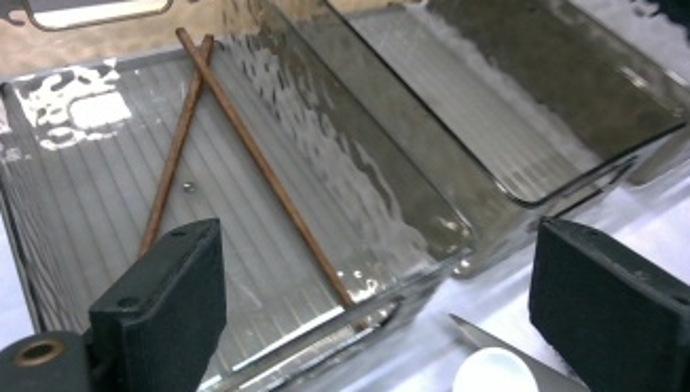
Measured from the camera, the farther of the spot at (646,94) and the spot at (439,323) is the spot at (646,94).
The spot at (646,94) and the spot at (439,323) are 191mm apart.
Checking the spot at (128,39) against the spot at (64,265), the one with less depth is the spot at (64,265).
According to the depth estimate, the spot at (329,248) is 258mm from the camera.
